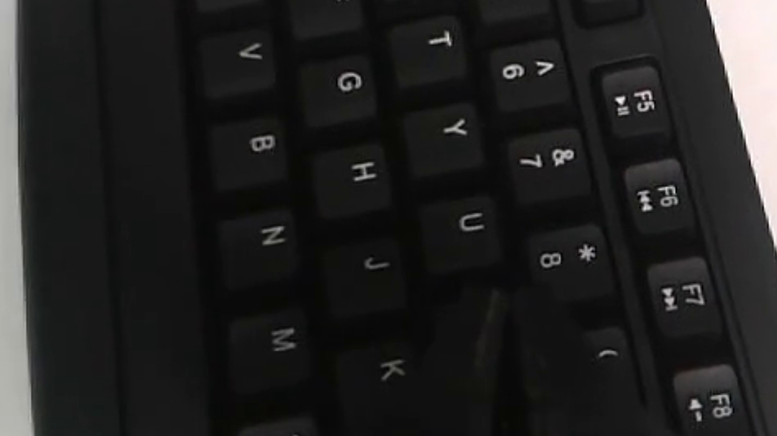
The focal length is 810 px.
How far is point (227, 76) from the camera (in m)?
0.162
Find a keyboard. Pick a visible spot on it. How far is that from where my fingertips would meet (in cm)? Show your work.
Where the fingertips would meet: at (507, 386), depth: about 12.0 cm
Keyboard: at (302, 94), depth: about 16.0 cm
Forward = object depth - fingertip depth = 16.0 - 12.0 = 4.0 cm
Right of the fingertips: about -4.0 cm
Down from the fingertips: about -4.7 cm
Straight-line distance = sqrt(forward^2 + right^2 + down^2) = sqrt(4.0^2 + (-4.0)^2 + (-4.7)^2) = 7.4 cm
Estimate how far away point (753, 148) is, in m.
0.171
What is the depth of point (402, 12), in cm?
16.5
